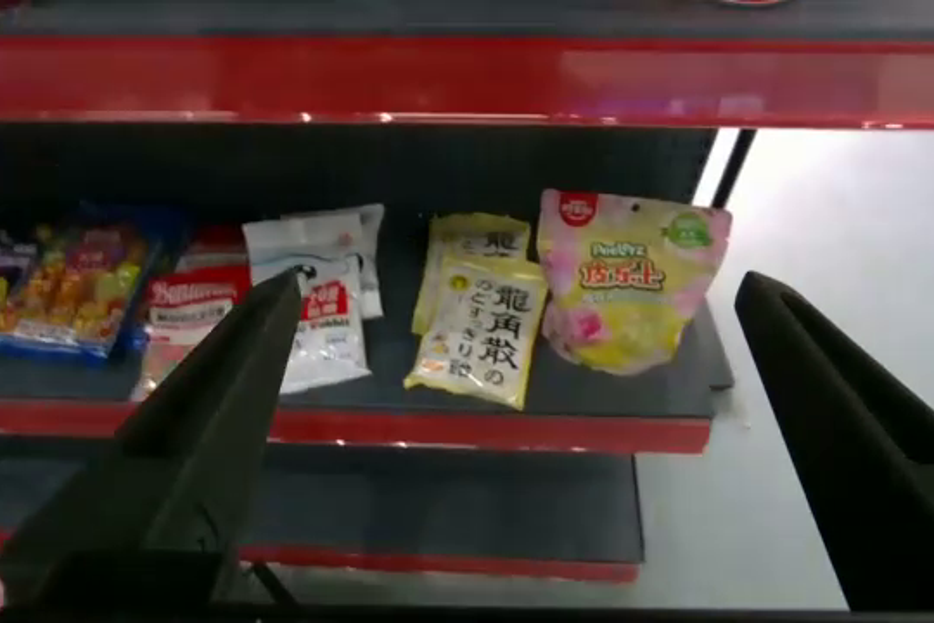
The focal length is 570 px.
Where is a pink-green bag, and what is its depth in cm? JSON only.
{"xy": [628, 282], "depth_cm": 56.1}
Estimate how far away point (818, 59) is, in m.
0.273
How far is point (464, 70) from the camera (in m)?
0.277
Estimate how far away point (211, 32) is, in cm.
27.5
